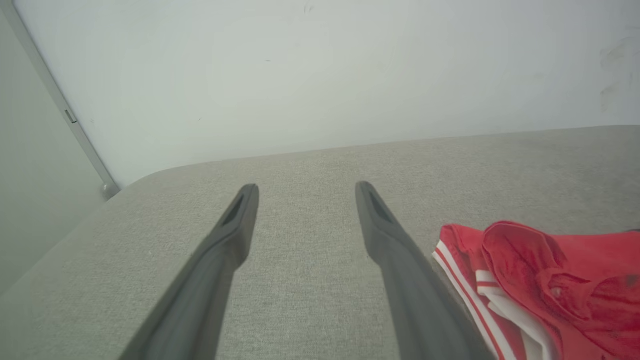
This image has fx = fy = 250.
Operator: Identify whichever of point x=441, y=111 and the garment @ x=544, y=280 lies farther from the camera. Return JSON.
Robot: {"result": "point x=441, y=111"}
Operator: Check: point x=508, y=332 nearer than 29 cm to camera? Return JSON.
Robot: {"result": true}
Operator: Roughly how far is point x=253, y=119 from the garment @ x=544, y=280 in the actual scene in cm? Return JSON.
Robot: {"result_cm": 62.3}
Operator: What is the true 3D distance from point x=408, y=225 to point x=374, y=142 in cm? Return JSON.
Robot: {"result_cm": 43.0}
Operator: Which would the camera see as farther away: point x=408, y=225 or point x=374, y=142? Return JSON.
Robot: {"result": "point x=374, y=142"}
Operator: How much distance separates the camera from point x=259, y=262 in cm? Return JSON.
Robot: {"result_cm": 24.3}
